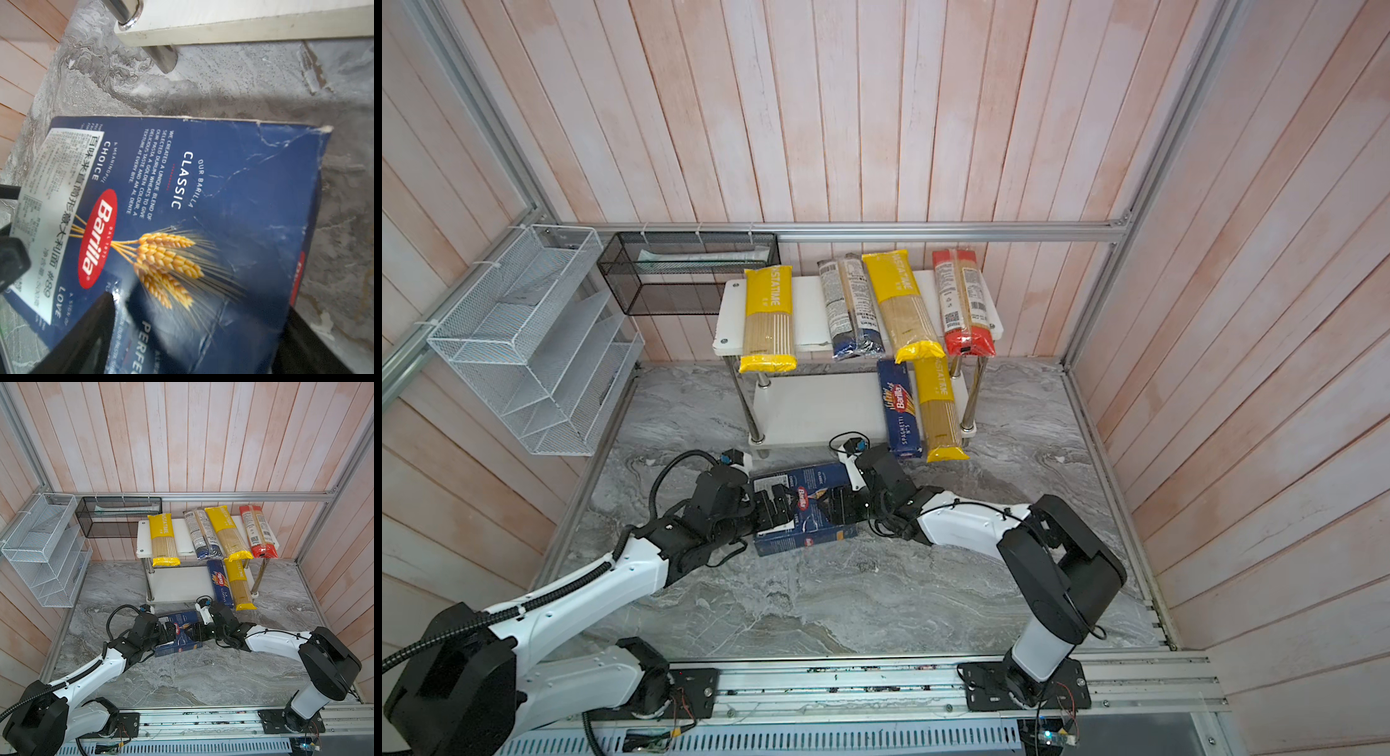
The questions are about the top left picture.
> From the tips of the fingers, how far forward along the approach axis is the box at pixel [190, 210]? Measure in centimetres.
1.6 centimetres.
